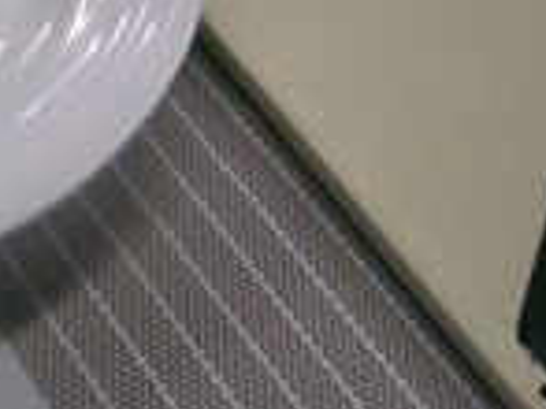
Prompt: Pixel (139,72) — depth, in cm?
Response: 19.0cm

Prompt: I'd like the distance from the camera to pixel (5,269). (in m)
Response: 0.189m

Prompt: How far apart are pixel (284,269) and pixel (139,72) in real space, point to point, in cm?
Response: 6.3cm

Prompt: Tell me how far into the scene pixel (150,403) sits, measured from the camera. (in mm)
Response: 185mm

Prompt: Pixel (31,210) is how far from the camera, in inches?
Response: 6.4in

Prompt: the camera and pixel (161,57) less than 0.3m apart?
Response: Yes

